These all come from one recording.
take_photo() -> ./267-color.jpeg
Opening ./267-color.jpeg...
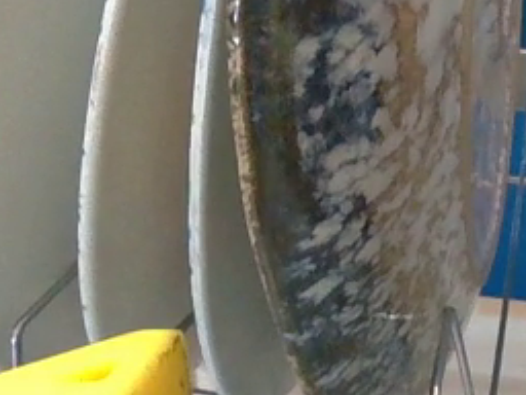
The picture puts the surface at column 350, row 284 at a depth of 12 centimeters.
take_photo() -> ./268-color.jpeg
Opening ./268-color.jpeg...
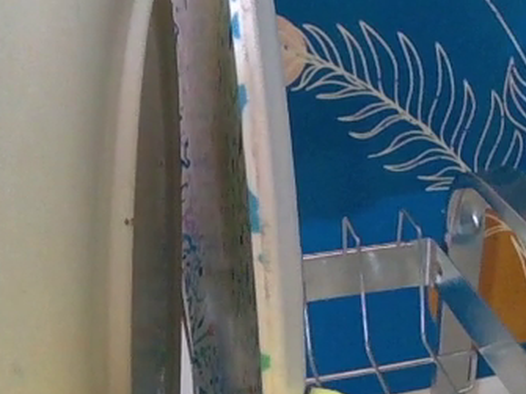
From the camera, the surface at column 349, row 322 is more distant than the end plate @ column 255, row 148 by 41 centimeters.
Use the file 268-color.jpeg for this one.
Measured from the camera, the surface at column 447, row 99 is 41 centimeters away.
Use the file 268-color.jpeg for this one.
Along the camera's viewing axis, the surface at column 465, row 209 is 31 centimeters out.
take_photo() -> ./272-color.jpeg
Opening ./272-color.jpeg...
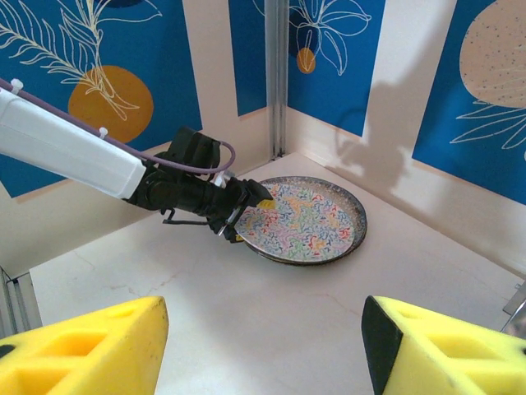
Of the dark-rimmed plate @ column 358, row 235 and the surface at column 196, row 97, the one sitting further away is the surface at column 196, row 97.
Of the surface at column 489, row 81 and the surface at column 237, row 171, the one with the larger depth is the surface at column 237, row 171.
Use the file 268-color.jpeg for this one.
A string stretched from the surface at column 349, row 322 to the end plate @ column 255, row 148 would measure 43 centimeters.
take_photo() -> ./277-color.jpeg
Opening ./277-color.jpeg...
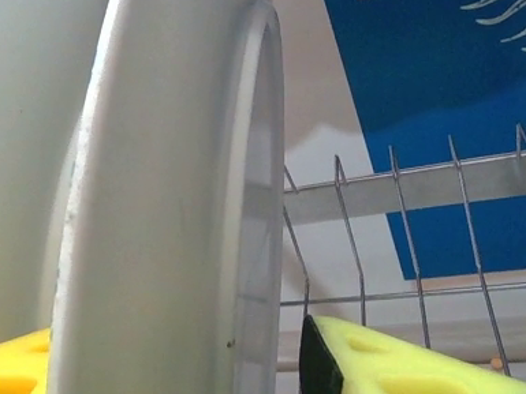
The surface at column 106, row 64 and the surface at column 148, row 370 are 4 centimeters apart.
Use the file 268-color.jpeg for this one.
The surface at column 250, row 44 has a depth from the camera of 7 centimeters.
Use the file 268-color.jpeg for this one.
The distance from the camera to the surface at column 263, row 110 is 7 centimeters.
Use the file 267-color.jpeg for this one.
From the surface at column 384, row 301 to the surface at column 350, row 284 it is 1 centimeter.
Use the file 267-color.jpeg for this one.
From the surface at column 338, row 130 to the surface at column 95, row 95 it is 4 centimeters.
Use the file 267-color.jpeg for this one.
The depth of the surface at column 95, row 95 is 12 centimeters.
